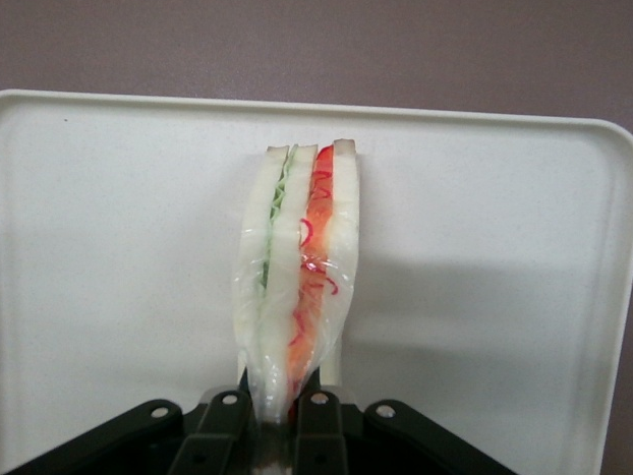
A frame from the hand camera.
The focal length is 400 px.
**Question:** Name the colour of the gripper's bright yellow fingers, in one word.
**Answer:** Black

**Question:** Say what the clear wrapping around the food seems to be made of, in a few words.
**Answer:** Thin transparent plastic film

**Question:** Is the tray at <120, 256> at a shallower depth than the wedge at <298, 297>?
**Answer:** no

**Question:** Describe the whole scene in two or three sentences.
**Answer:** A black gripper at the bottom of the view is at the end of a sandwich in clear wrapping, which has white bread with green and orange-red fillings. Behind it is a large off-white tray with rounded corners and a raised rim. The tray rests on a plain brownish surface.

